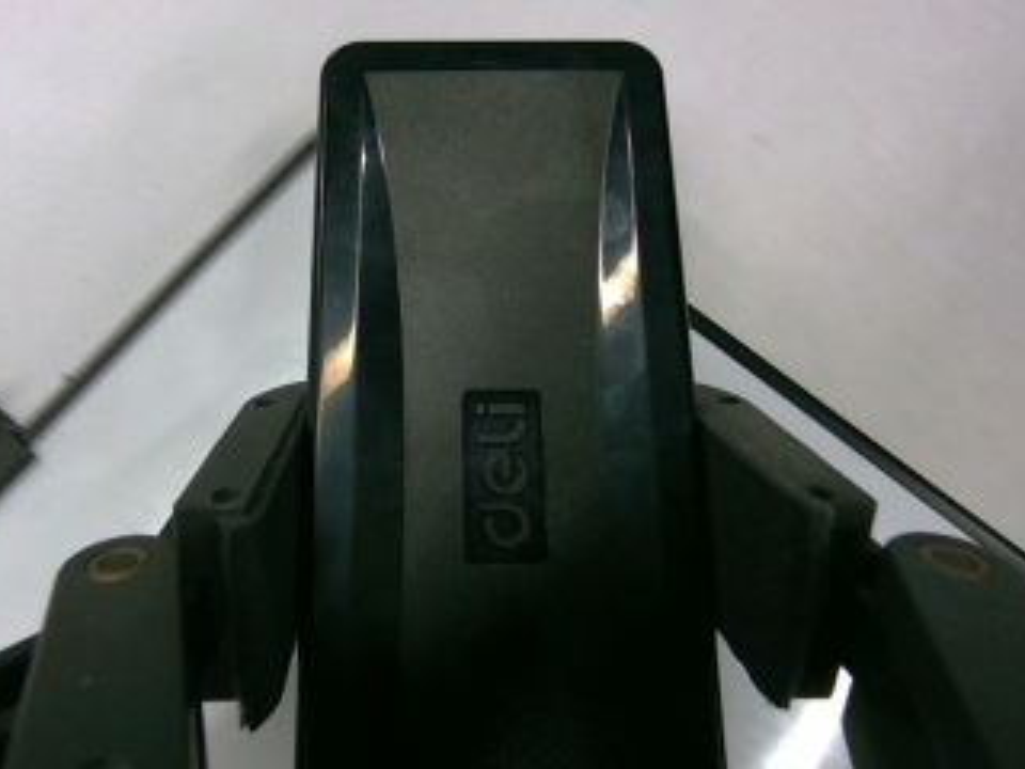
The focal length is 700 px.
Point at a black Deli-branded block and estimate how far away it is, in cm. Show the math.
Pixel: (510, 636)
Opposite edges: (312, 405), (690, 405)
Apparent size = 690 − 312 = 378 px
Real size ≈ 4.3 cm
Depth = focal length × real size ÷ apparent size = 700 × 4.3 ÷ 378 = 8.0 cm
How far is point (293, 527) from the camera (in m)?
0.08
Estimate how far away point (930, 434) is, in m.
0.12
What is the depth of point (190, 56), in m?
0.14
